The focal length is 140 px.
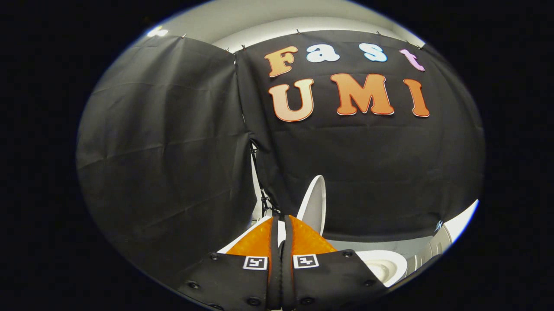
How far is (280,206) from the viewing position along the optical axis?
1526 millimetres

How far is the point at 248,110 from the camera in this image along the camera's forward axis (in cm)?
121.5

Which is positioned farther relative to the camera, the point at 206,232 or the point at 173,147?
the point at 206,232

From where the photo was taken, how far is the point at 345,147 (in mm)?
942

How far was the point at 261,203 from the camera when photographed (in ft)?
5.015

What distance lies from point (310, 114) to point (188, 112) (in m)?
0.854

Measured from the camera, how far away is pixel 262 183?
1461 millimetres

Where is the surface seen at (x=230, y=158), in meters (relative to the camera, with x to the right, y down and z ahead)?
(-0.403, -0.024, 1.065)

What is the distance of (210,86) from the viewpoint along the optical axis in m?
0.861

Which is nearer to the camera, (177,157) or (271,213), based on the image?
(177,157)

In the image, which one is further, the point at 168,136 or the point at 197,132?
the point at 197,132

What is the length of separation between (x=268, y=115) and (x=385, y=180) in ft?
3.738

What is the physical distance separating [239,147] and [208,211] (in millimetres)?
657

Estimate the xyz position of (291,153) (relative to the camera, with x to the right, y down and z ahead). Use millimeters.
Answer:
(90, -72, 1202)

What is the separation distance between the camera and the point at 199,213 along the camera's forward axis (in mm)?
742

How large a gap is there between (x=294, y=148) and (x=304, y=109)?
0.373 m

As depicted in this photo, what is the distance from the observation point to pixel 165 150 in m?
0.575

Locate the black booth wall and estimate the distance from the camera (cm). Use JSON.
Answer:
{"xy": [165, 138], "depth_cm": 57.0}
